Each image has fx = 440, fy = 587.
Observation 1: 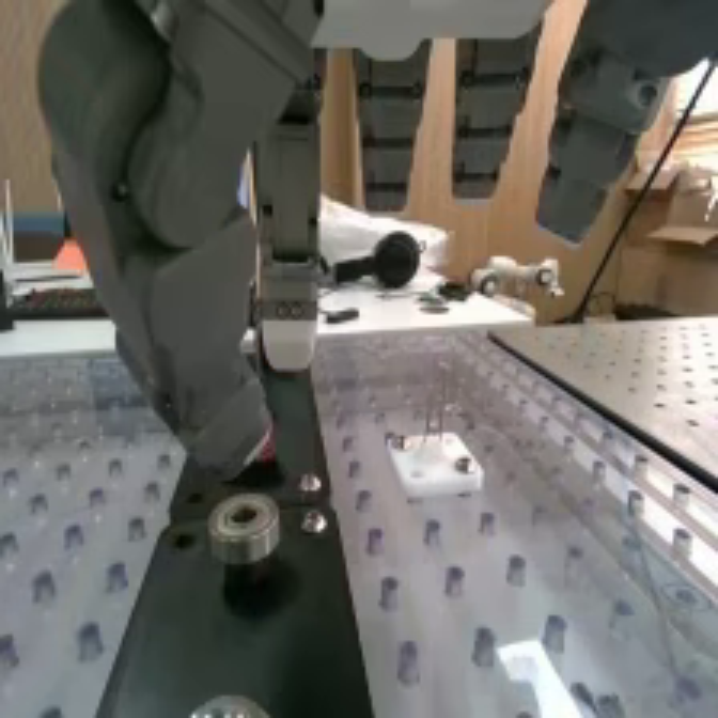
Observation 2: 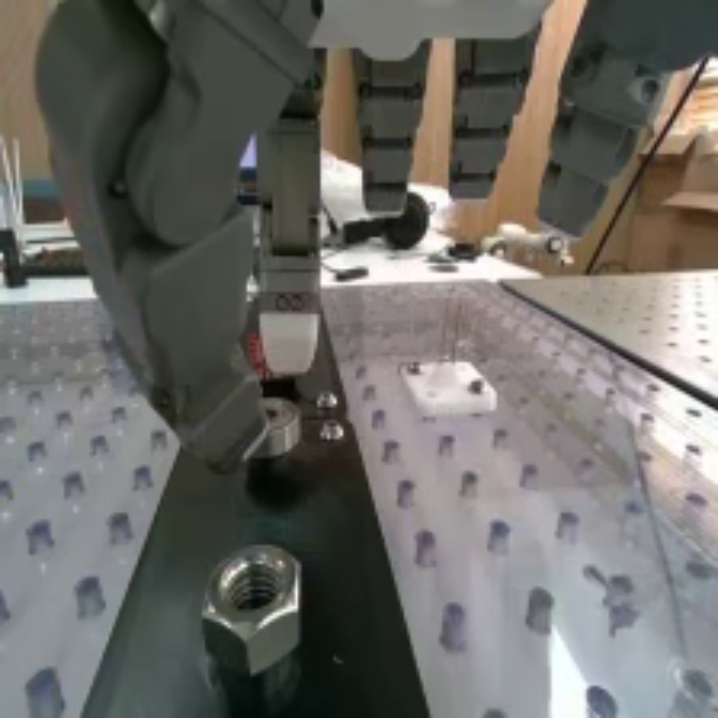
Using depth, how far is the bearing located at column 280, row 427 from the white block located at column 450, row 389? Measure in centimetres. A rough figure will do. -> 10 cm
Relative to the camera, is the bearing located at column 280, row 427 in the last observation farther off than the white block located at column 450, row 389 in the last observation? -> nope
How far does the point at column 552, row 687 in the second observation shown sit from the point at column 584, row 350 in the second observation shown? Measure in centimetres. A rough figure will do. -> 21 cm
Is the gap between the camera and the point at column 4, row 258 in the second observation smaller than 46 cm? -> nope
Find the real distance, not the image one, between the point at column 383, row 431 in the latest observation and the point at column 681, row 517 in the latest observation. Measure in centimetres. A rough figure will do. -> 11 cm
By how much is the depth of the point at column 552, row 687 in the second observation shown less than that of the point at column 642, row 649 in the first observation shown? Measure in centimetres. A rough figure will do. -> 3 cm
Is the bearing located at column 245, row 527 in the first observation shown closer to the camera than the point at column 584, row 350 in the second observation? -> yep
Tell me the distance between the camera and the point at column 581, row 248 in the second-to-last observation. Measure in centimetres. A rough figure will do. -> 287 cm
